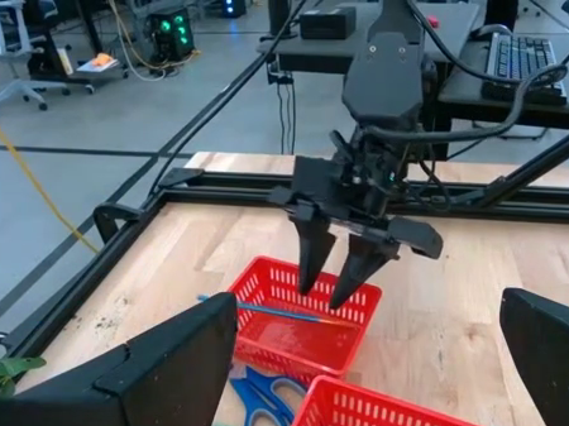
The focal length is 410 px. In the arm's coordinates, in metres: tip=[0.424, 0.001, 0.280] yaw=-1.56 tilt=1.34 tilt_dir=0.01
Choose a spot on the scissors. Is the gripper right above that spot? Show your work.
Scissors: pixel (256, 386)
Spot straight below the gripper: below the image
Error right in the image ≈ -0.086 m
Error up in the image ≈ 0.170 m
Image right, in the arm's axes = (cos(yaw), sin(yaw)) = (cos(-1.56), sin(-1.56)) = (0.011, -1.000)
Image up, in the arm's axes = (-sin(yaw), cos(yaw)) = (1.000, 0.011)
Move = error right · image right + error up · image up = -0.086 · (0.011, -1.000) + 0.170 · (1.000, 0.011) = (0.169, 0.088) m
Goal = tip + move = (0.424, 0.001) + (0.169, 0.088) = (0.593, 0.089) m
Length of the move = √(0.169² + 0.088²) = 0.191 m
Lined up (within 0.02 m)? 0.191 ≥ 0.02, so no
